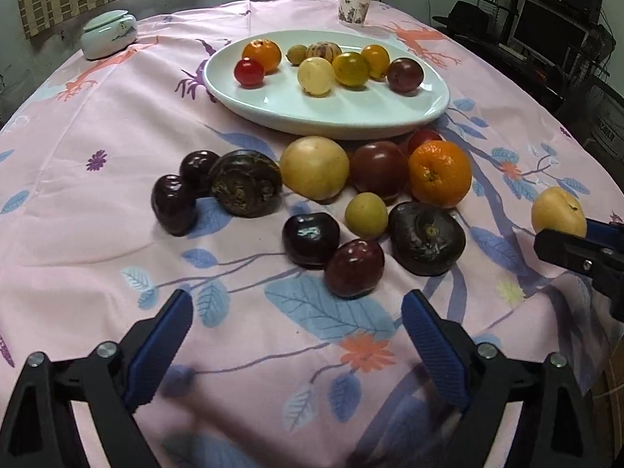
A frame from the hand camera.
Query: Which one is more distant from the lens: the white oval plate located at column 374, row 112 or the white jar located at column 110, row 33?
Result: white jar
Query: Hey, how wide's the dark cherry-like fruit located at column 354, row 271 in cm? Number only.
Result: 2.8
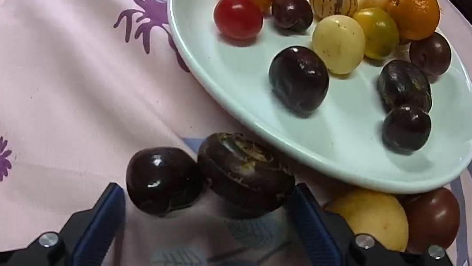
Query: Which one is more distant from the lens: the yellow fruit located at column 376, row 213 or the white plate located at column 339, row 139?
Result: white plate
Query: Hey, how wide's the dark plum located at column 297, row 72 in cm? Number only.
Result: 3.4
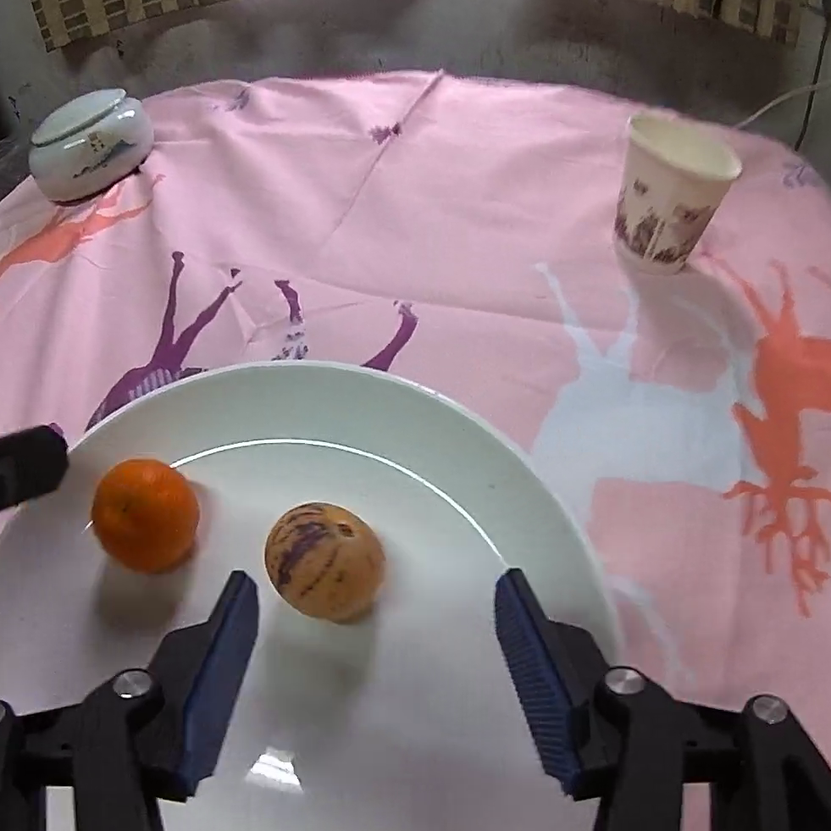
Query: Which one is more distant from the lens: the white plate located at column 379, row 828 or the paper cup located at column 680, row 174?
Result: paper cup
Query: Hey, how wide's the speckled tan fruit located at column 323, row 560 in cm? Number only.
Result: 4.1
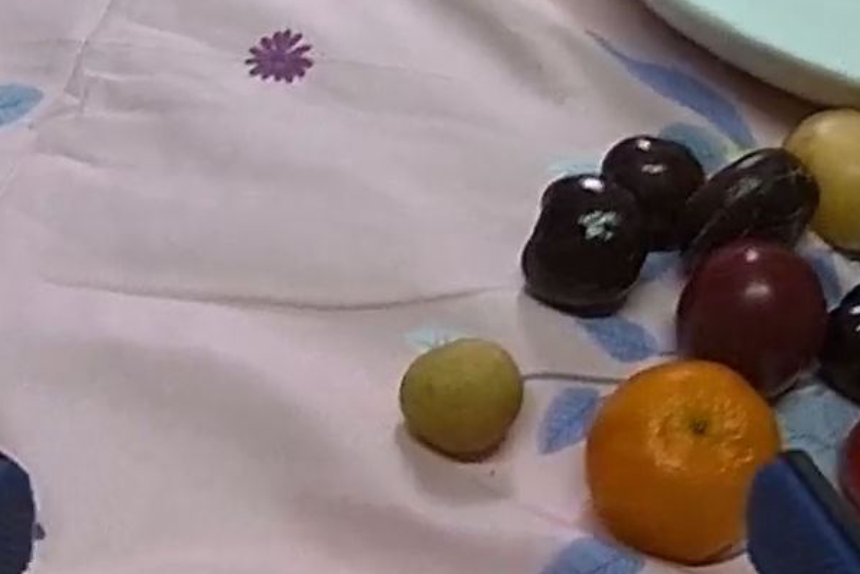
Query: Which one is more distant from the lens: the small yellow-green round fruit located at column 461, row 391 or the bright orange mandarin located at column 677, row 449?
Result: small yellow-green round fruit
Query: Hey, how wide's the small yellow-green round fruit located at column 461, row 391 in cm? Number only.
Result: 2.8
